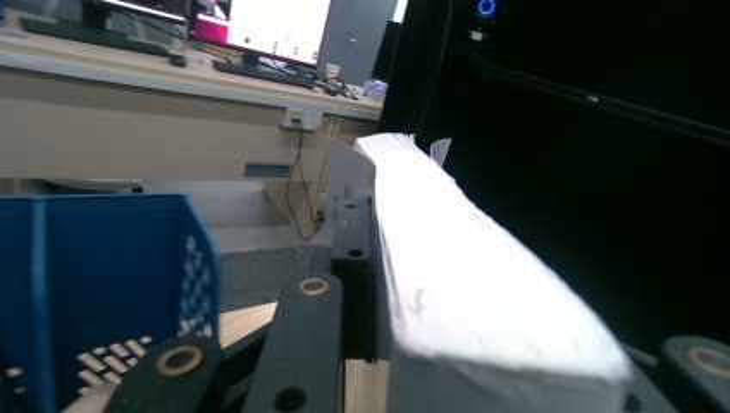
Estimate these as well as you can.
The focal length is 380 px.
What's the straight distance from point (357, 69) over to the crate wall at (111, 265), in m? about 5.00 metres
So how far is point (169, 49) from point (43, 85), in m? about 0.59 metres
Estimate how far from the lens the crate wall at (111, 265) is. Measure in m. about 0.27 metres
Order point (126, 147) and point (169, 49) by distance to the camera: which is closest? point (126, 147)
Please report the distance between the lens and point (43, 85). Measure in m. about 1.10 metres
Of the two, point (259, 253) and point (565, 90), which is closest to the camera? point (565, 90)
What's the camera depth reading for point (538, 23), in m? about 1.36 metres
